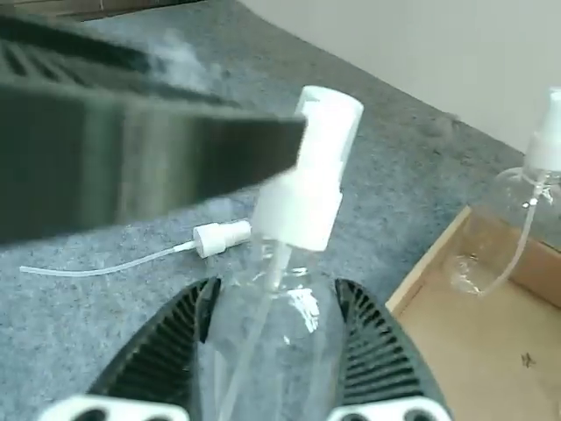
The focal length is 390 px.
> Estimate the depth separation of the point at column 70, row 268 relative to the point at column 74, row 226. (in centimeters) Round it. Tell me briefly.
I'd say 22 cm.
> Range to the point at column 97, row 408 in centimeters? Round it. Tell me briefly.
That's 7 cm.
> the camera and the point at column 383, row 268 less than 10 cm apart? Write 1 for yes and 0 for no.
0
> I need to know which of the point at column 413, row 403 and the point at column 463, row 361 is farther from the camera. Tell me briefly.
The point at column 463, row 361 is further away.
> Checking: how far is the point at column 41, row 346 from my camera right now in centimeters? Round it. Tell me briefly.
23 cm.
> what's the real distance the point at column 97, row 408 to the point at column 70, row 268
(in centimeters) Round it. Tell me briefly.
It comes to 23 cm.
